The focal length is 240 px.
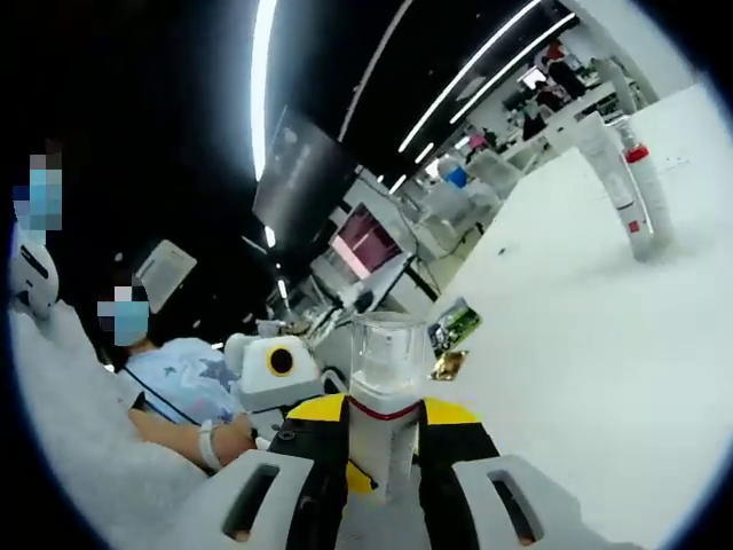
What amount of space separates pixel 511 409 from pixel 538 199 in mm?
661

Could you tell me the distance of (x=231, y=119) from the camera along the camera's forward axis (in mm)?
1555

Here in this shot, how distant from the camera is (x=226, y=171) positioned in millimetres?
2038

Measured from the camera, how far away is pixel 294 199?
2.722 feet

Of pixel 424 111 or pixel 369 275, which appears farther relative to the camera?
pixel 424 111

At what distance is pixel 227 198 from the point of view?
238.9 centimetres

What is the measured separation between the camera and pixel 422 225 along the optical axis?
138.94 inches

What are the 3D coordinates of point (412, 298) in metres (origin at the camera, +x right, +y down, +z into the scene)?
(0.282, 0.100, 2.172)

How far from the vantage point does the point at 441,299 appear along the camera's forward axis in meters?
0.653

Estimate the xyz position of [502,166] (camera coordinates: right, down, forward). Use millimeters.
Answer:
(943, -944, 1556)

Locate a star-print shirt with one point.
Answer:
[190,390]

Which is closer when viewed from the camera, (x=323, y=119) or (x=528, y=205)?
(x=528, y=205)

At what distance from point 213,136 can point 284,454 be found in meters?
2.614

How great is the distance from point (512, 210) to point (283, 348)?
833 mm

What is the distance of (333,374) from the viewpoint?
1416 millimetres

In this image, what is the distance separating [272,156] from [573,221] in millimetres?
938

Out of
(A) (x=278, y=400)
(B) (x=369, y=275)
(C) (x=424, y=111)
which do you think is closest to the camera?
(A) (x=278, y=400)

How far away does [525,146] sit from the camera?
1.787 metres
